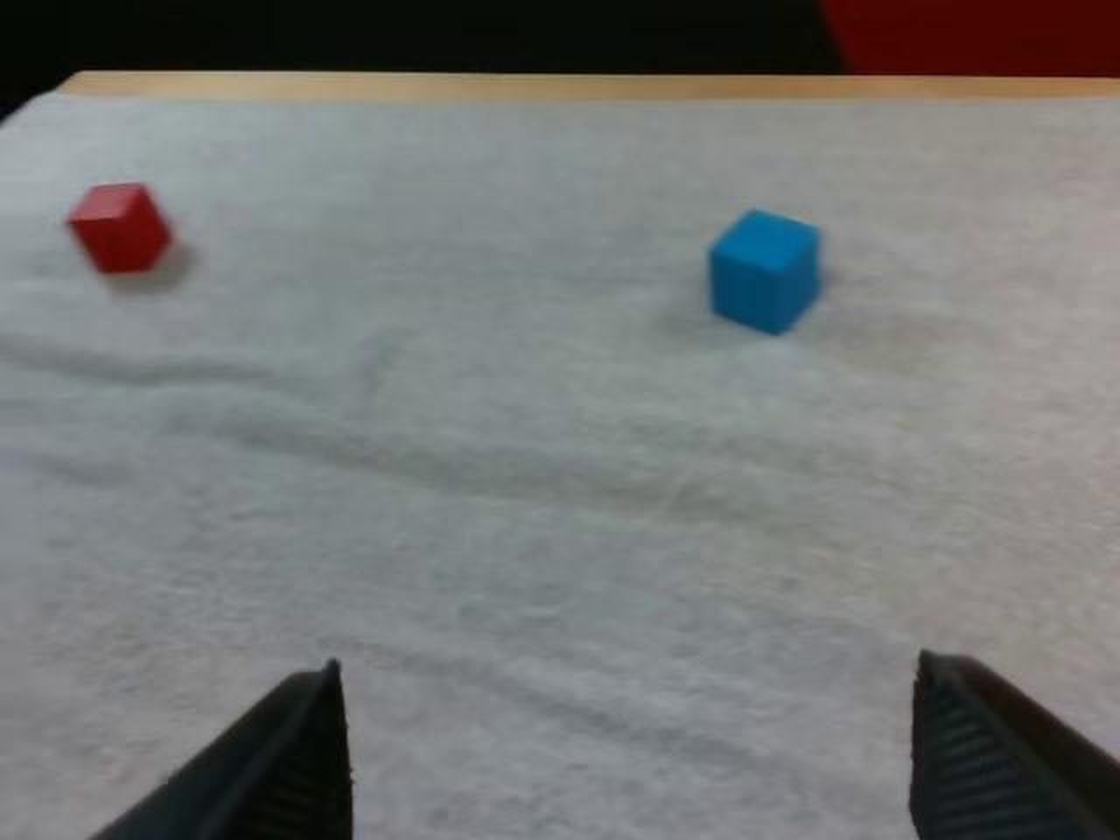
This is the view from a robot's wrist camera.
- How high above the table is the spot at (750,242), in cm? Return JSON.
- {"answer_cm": 4.0}
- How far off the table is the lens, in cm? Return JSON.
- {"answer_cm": 33.9}
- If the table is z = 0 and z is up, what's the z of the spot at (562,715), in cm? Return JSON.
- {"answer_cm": 0.0}
